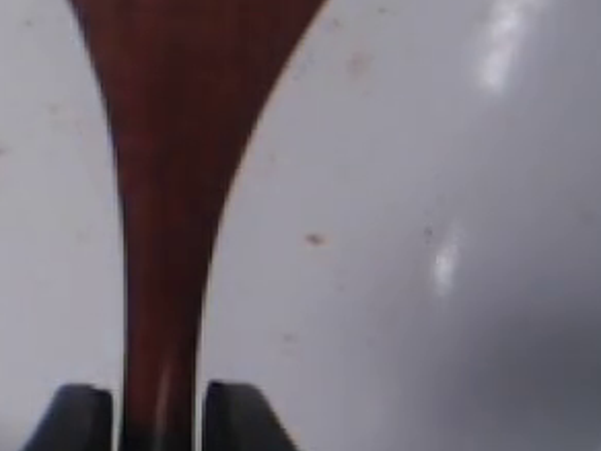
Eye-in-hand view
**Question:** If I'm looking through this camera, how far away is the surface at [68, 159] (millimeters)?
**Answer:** 163 mm

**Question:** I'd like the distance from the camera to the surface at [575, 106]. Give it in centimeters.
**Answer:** 15.4 cm

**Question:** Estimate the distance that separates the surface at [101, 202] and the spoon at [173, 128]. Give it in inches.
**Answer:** 3.4 in

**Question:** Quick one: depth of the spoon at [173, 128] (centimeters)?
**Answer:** 8.0 cm

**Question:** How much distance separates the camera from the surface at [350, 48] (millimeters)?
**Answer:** 154 mm

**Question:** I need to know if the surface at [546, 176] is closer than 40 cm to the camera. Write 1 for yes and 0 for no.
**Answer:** 1

